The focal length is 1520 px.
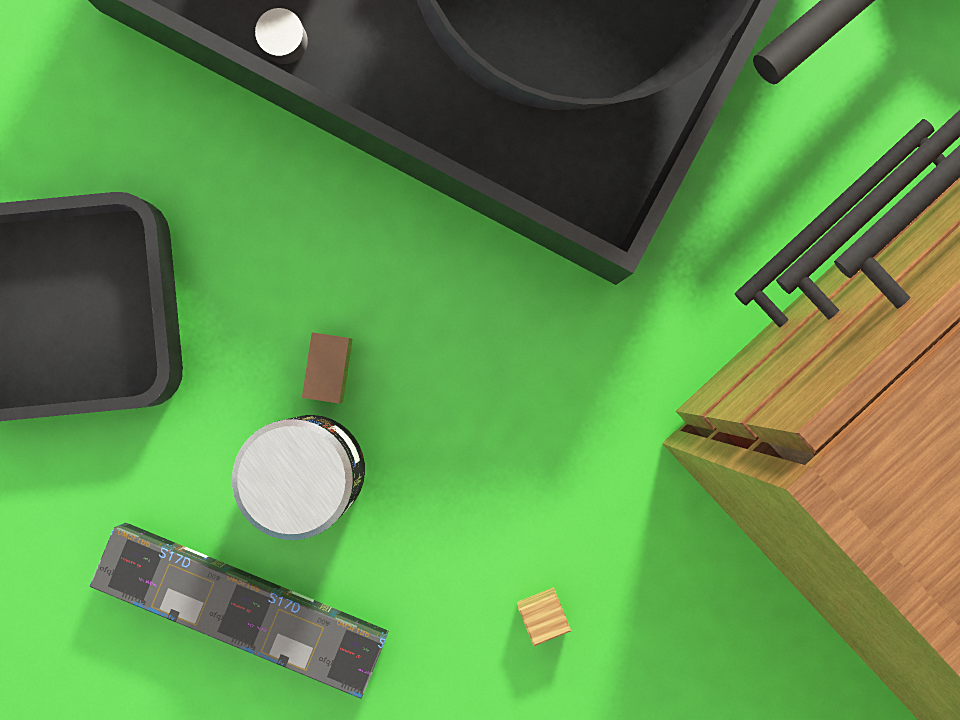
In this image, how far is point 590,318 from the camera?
1.038 meters

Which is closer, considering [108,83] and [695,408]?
[695,408]

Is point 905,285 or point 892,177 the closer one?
point 905,285

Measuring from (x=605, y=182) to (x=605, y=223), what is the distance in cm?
2.8

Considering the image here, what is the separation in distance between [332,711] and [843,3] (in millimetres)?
569

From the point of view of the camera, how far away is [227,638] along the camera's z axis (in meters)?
0.999

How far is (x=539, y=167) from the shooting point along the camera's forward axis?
103.6cm

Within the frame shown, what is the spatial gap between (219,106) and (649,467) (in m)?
0.384

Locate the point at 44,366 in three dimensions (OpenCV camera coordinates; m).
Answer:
(-0.296, 0.004, 1.034)

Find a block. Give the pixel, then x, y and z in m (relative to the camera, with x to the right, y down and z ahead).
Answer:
[543,616], at (0.042, 0.169, 1.003)

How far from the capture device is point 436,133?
103.6cm

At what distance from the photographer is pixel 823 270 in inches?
40.87

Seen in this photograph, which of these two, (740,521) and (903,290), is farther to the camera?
(740,521)

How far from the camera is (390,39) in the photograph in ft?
3.401

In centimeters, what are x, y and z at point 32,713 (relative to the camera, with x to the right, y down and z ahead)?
(-30.5, 24.1, 103.5)

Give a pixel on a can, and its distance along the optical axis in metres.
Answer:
(298, 476), 0.927 metres

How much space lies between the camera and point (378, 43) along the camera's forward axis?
3.401 ft

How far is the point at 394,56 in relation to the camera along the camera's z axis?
40.81 inches

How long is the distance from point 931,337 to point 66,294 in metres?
0.620
